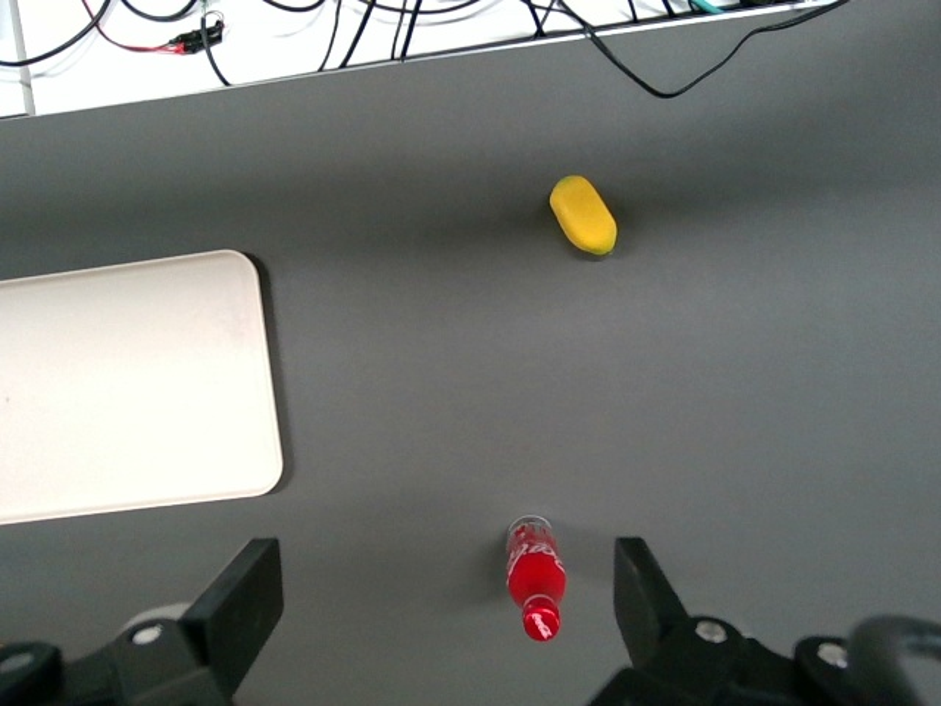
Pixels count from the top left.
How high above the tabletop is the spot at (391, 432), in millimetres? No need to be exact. 0 mm
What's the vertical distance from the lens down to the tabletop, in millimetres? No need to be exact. 605 mm
